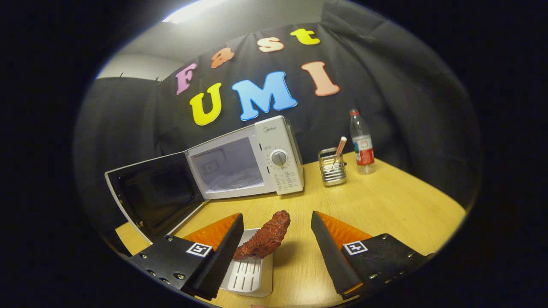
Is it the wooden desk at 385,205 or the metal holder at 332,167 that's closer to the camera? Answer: The wooden desk
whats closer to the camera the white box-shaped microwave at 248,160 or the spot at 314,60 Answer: The white box-shaped microwave at 248,160
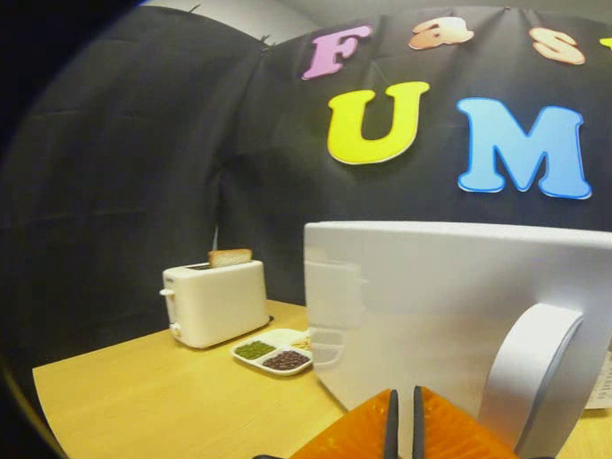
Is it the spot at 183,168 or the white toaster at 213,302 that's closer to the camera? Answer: The white toaster at 213,302
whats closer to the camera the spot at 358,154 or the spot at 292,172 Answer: The spot at 358,154
